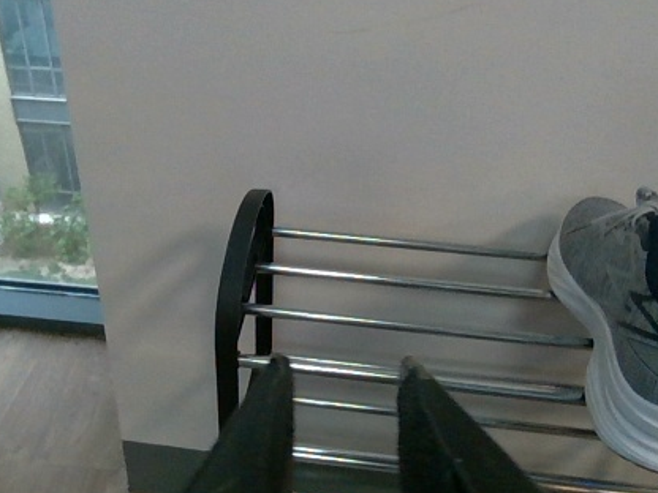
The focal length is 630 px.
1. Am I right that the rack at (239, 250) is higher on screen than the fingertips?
Yes.
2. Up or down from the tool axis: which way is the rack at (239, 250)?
You'd move down.
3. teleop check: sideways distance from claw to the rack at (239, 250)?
That's 1.5 inches left.
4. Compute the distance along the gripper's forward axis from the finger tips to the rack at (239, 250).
Looks like 12.3 inches.
